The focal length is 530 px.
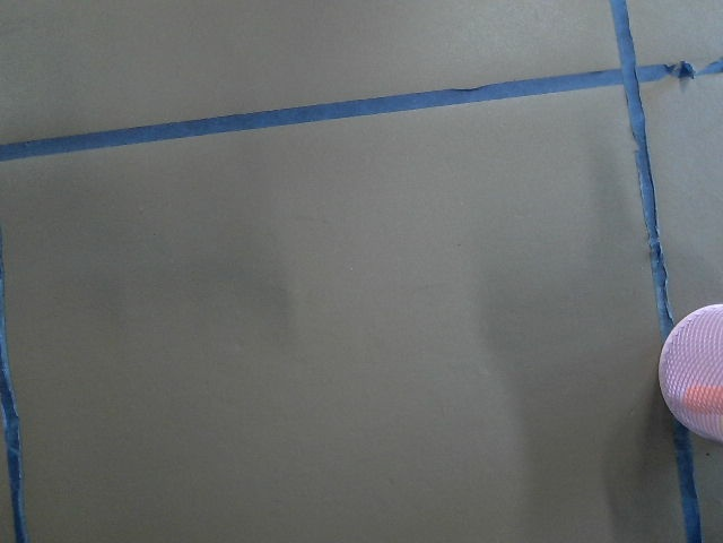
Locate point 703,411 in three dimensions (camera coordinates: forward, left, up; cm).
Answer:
(28.4, -18.5, -7.4)

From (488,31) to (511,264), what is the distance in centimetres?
14.6

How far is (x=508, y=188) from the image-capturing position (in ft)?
1.060

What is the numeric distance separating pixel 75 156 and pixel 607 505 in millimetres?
386

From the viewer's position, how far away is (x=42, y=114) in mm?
323

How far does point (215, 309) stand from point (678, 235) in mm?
287

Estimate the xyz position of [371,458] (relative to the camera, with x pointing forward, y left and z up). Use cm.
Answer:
(31.5, -0.5, -11.0)

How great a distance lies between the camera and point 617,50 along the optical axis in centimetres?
32.8

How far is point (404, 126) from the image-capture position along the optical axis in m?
0.325

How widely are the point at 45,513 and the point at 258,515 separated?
0.127 meters

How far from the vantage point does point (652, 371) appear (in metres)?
0.318

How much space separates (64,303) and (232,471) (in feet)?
0.469

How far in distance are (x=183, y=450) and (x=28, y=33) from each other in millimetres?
276

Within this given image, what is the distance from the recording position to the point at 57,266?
0.319m

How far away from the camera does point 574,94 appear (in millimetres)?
326

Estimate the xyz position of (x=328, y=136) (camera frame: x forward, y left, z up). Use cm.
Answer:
(32.4, 2.1, 8.5)

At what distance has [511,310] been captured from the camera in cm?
32.0

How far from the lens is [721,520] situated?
0.314 metres
